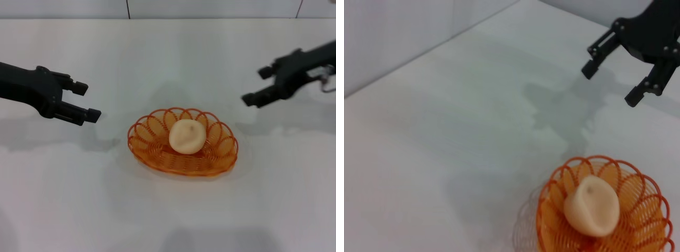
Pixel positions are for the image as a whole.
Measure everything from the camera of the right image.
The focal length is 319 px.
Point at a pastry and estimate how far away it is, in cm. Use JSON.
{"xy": [592, 206], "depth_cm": 33.9}
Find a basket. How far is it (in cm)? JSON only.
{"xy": [654, 199], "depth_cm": 36.2}
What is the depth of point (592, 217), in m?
0.332
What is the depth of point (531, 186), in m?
0.399
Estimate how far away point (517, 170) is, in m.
0.414
